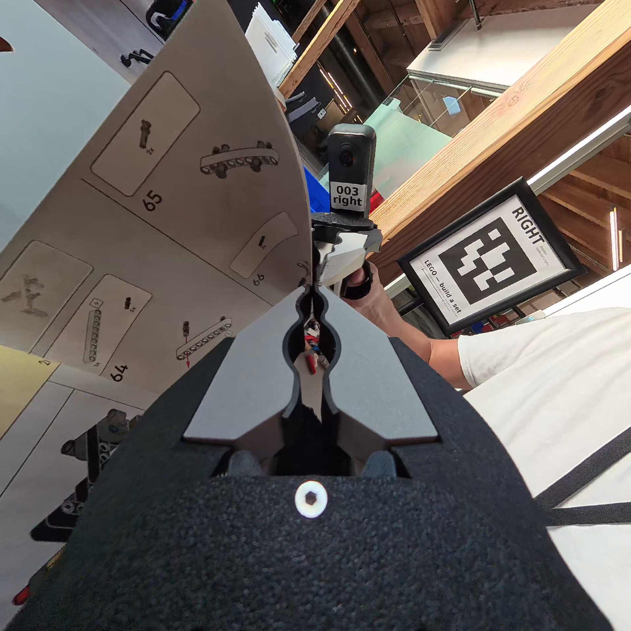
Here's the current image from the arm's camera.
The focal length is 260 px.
Measured from the camera, point (12, 15) is 11 inches away.
Measured from the camera, point (98, 219) is 5 inches away.
Measured from the camera, point (39, 60) is 11 inches away.
